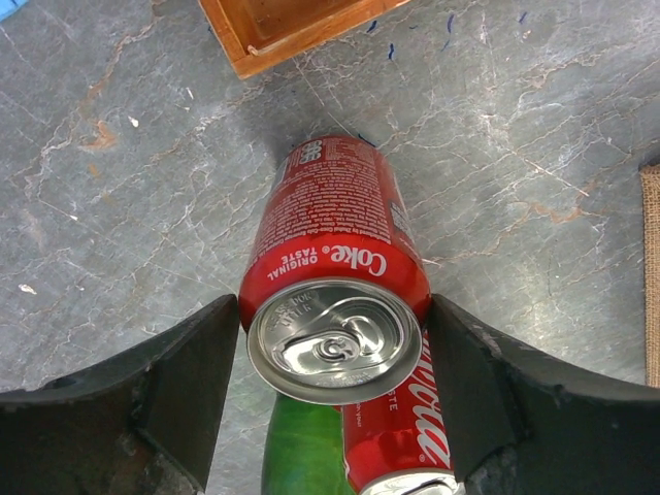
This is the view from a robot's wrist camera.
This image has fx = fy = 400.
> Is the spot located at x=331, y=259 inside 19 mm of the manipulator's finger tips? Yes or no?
no
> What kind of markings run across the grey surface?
Thin, crack-like veins
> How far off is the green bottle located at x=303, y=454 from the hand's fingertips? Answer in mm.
142 mm in a straight line.
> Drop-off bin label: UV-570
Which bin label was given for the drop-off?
The drop-off bin label is UV-570.
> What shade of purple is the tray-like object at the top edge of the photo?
It isn't purple; it is orange-brown.
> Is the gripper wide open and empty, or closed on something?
Closed on a can
